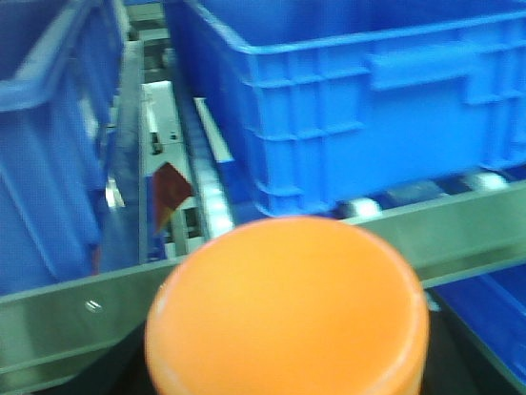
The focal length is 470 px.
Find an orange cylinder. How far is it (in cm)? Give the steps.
Location: (287, 334)
Endpoints: (145, 337), (428, 337)
Size in the image = 428 - 145 = 283 px
Real size ≈ 4.7 cm
Depth = focal length * real size / size in the image = 470 * 4.7 / 283 = 7.8 cm
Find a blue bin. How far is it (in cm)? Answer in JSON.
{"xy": [381, 95], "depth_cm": 42.8}
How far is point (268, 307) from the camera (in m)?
0.080
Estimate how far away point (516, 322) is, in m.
0.857
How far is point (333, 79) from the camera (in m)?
0.407
